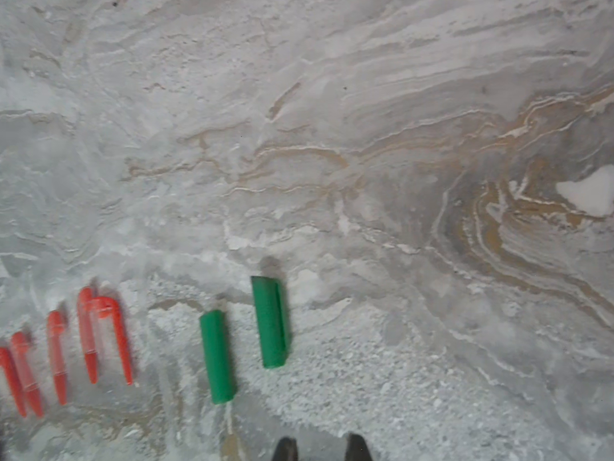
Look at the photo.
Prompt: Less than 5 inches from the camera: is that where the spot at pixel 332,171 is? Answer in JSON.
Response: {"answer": false}

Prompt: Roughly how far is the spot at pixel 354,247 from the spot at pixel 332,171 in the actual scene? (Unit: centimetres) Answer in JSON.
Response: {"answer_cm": 3.8}

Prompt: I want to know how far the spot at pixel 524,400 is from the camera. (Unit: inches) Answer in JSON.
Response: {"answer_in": 5.9}

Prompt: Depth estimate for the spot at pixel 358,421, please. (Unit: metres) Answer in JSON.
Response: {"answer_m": 0.171}

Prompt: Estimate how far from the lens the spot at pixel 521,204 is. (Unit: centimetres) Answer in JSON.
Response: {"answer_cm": 15.9}

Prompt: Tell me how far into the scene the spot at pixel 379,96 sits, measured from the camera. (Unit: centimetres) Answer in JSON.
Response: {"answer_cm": 18.7}

